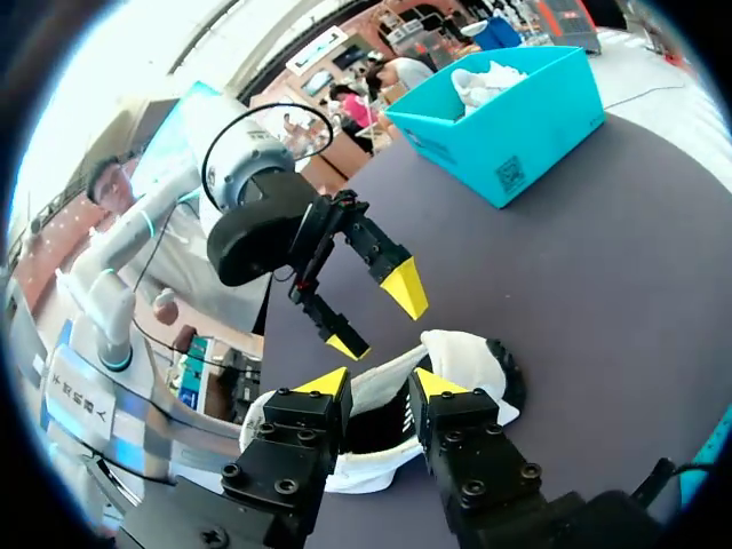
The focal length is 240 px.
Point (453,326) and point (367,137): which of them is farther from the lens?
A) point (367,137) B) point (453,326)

A)

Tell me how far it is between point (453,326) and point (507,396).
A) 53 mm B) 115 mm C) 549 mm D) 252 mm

B)

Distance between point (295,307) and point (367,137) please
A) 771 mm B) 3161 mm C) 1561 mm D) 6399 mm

B)

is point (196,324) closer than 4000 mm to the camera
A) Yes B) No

A)

